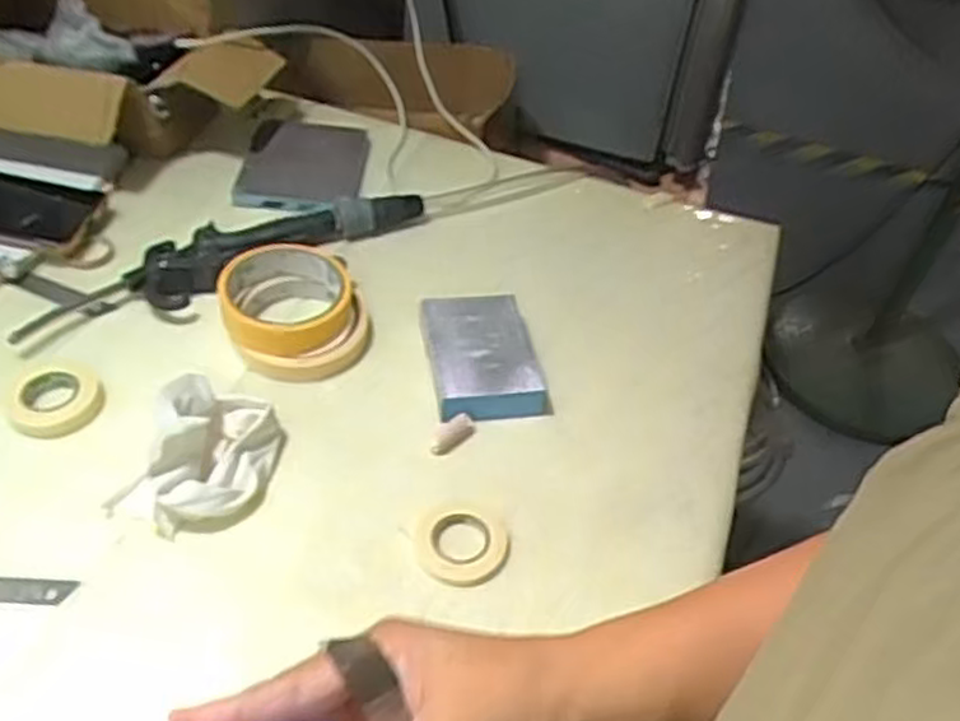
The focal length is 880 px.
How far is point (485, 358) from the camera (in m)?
0.606
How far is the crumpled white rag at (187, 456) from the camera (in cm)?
52.7
